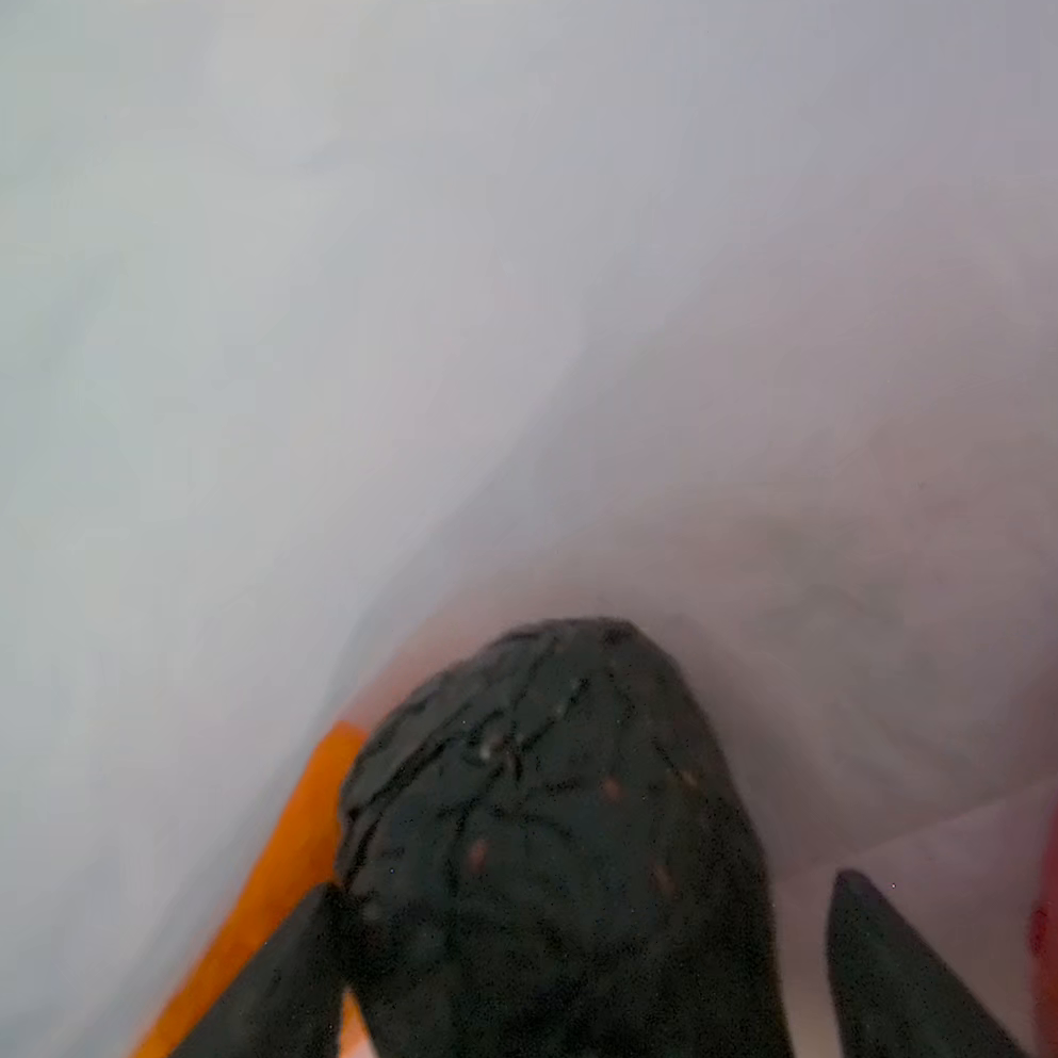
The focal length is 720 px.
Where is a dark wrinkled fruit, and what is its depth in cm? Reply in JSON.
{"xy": [552, 875], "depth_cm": 7.5}
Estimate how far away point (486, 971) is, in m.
0.07
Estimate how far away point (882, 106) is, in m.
0.11
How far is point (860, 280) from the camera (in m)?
0.11
